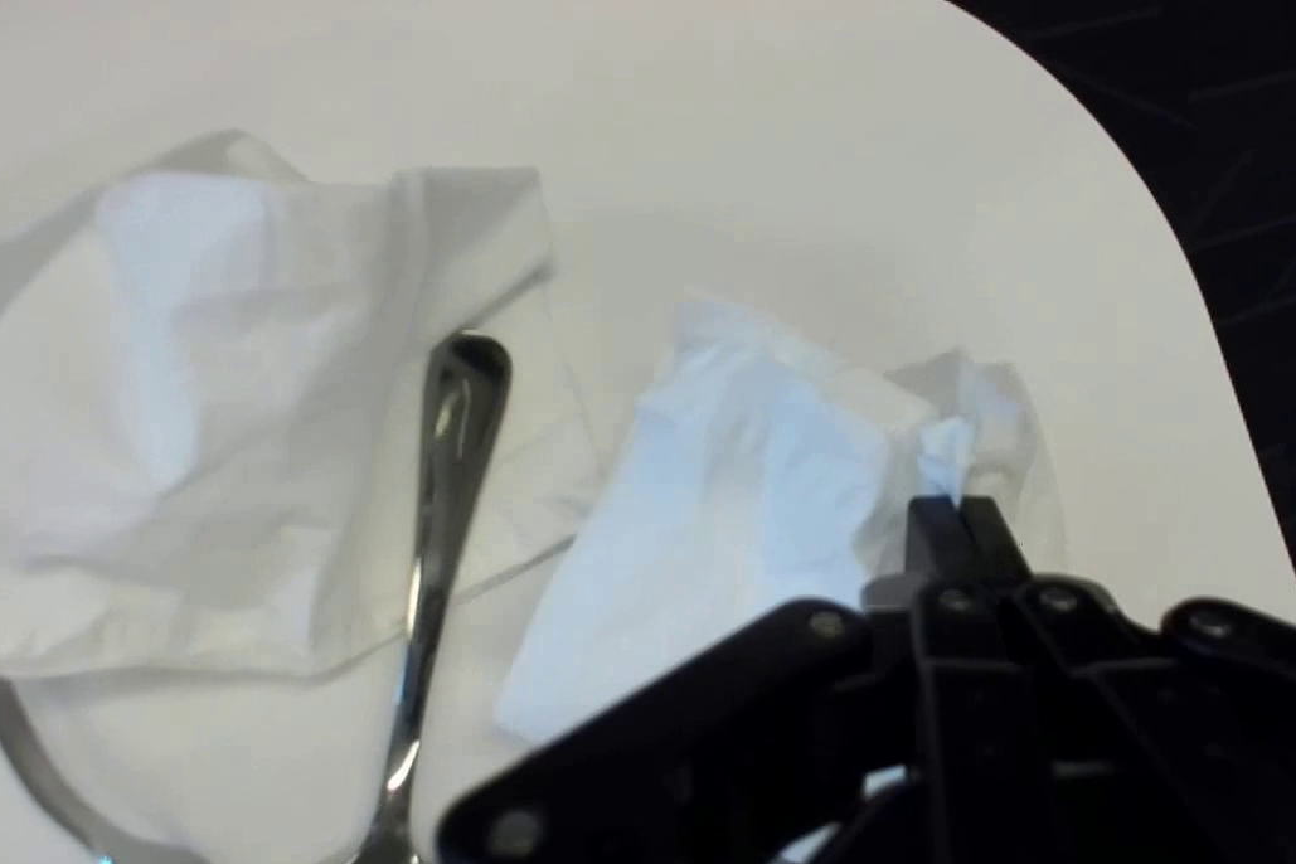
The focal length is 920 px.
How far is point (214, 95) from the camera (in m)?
0.203
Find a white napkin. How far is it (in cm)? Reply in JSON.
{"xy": [212, 316], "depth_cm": 16.3}
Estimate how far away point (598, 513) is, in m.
0.205
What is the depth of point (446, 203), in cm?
19.7
